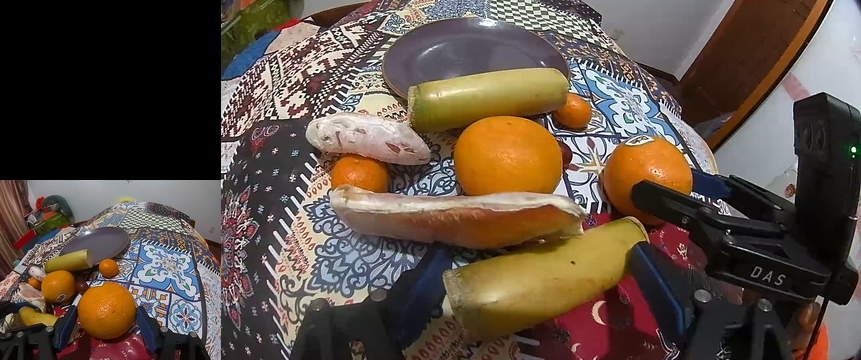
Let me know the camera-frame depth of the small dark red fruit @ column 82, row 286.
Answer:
The estimated depth of the small dark red fruit @ column 82, row 286 from the camera is 16.7 centimetres.
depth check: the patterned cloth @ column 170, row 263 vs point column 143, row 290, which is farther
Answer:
Of the patterned cloth @ column 170, row 263 and point column 143, row 290, the one with the larger depth is the patterned cloth @ column 170, row 263.
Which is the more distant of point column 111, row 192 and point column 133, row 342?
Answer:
Given point column 111, row 192 and point column 133, row 342, the farther one from the lens is point column 111, row 192.
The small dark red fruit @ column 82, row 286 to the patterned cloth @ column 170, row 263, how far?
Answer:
The small dark red fruit @ column 82, row 286 and the patterned cloth @ column 170, row 263 sit about 17.0 centimetres from each other.
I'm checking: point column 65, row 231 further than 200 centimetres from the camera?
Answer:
No
